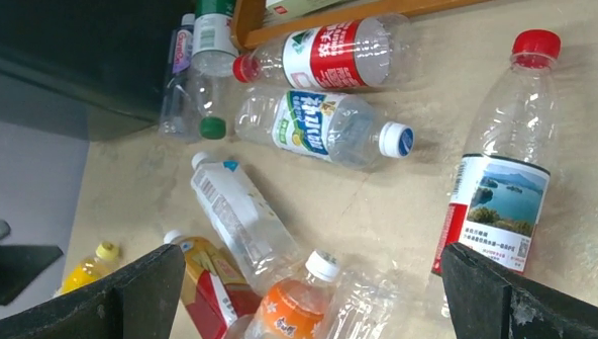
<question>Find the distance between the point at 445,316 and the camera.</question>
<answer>around 290 mm</answer>
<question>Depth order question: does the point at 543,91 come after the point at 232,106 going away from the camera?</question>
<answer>no</answer>
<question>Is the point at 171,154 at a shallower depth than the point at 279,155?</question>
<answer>no</answer>
